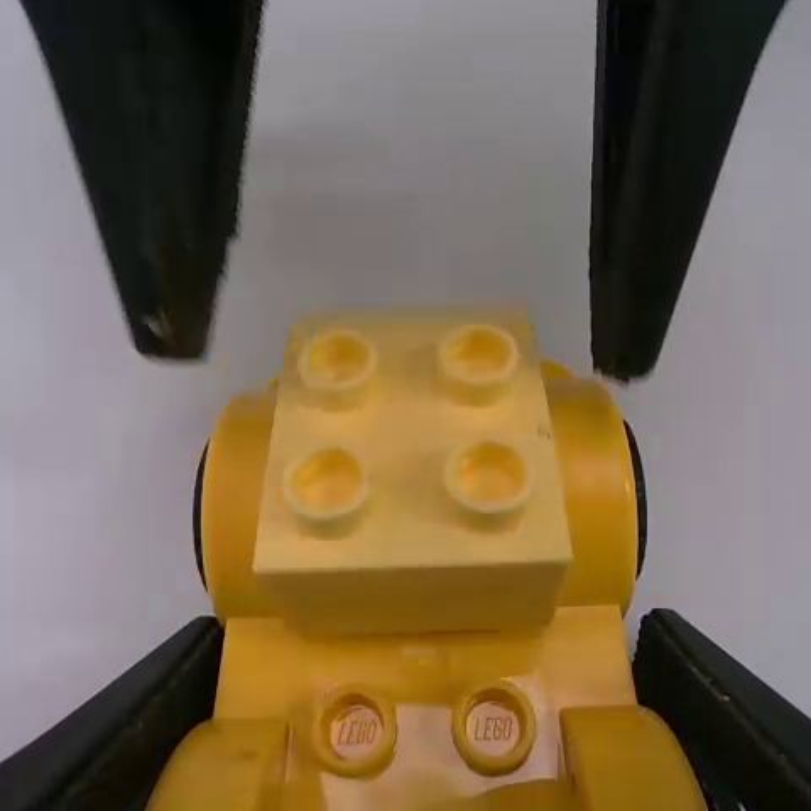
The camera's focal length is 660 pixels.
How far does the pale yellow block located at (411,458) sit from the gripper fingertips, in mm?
35 millimetres
